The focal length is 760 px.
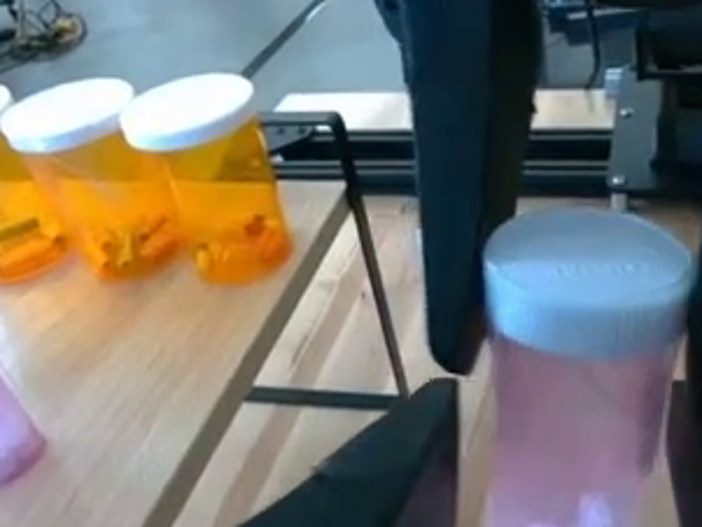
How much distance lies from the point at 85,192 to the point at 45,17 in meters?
4.143

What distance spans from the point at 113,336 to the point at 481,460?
7.48 inches

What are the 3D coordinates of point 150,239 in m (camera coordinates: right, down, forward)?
(-0.075, -0.009, 0.316)

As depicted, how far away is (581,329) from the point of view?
9.0cm

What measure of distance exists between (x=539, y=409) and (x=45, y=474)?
0.188 meters

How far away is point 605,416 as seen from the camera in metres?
0.096

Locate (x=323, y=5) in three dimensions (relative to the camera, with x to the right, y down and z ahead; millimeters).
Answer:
(-114, -1247, 3797)

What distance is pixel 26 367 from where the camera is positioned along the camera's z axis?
28.6 cm

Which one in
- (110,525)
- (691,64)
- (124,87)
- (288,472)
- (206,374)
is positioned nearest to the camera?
(110,525)

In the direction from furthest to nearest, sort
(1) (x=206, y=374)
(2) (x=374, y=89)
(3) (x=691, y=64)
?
(2) (x=374, y=89) → (3) (x=691, y=64) → (1) (x=206, y=374)

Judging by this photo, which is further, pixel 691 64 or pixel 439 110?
pixel 691 64

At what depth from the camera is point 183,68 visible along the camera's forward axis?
3446 millimetres

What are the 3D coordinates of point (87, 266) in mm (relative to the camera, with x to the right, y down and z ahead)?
(-103, 2, 332)

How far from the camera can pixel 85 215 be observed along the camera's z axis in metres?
0.307

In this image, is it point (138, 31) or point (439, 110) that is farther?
point (138, 31)

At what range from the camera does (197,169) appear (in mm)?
277

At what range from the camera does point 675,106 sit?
0.497 m

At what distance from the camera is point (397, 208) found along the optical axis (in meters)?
0.596

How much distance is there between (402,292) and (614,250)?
1.354 feet

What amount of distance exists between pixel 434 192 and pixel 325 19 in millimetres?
3721

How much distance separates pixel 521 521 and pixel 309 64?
323.9 centimetres

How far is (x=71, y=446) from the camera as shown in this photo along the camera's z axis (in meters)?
0.250

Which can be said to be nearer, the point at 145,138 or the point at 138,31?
the point at 145,138
